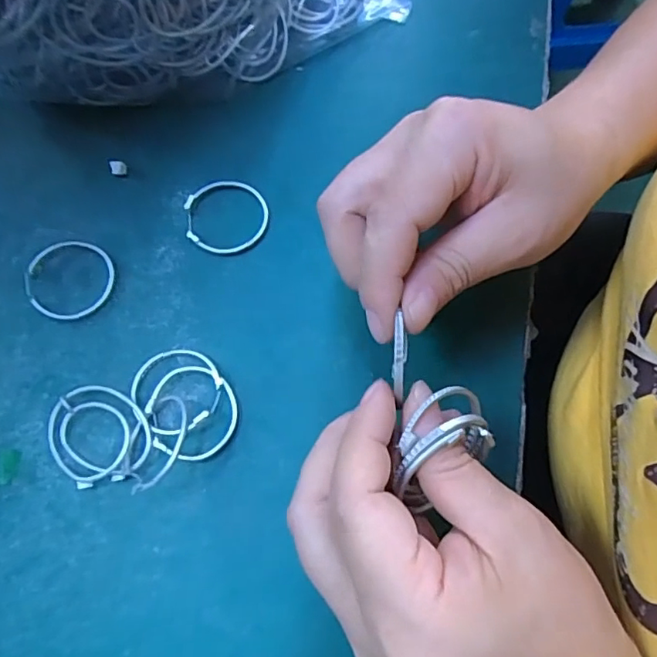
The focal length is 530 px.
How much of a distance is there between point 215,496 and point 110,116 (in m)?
0.202

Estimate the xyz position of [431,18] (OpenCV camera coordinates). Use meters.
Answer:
(0.059, -0.177, 0.301)

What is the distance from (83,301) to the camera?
259mm

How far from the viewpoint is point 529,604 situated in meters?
0.140

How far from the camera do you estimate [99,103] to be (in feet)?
0.914

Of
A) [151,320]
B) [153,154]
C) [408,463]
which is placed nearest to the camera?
[408,463]

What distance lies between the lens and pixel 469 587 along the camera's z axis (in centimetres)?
14.1

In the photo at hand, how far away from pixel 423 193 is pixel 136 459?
0.541ft

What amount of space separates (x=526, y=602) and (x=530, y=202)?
12.5 centimetres

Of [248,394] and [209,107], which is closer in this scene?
[248,394]

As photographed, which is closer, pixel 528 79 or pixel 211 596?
pixel 211 596

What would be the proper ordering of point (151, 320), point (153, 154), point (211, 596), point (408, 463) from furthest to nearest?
point (153, 154) > point (151, 320) > point (211, 596) > point (408, 463)

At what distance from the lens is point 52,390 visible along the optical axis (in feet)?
0.808

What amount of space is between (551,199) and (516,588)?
4.90 inches

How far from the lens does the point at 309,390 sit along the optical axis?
241mm

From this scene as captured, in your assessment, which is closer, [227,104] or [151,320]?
[151,320]

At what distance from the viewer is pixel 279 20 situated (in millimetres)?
281

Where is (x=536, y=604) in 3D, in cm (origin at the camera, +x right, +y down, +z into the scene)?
(5.5, 7.3, 14.0)

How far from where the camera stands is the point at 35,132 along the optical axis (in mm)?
284

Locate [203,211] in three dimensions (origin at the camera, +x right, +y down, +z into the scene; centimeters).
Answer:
(-6.3, -5.9, 27.0)

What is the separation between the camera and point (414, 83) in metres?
0.291

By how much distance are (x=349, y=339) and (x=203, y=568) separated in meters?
0.115

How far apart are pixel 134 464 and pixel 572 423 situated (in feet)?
0.672
